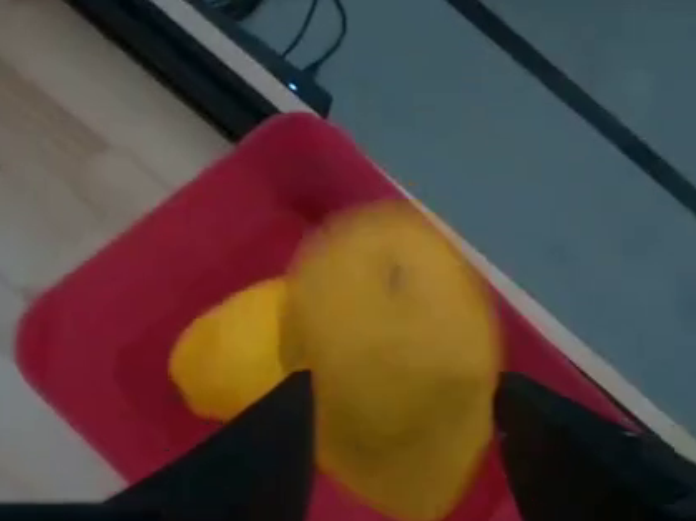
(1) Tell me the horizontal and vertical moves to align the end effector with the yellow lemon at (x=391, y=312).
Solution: 0 cm to the left and 1 cm up
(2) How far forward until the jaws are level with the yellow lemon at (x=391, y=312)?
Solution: Approx. 2 cm
